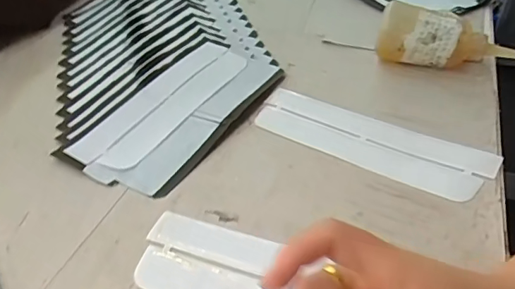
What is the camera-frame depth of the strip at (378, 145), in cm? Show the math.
Opposite edges: (261, 108), (492, 179)
Actual span across the view ≈ 22.6 cm
Apparent span = sqrt((492 - 261)^2 + (179 - 108)^2) = 242 px
Focal length ≈ 460 px
Distance from the camera = focal length * actual span / apparent span = 460 * 22.6 / 242 = 43.0 cm
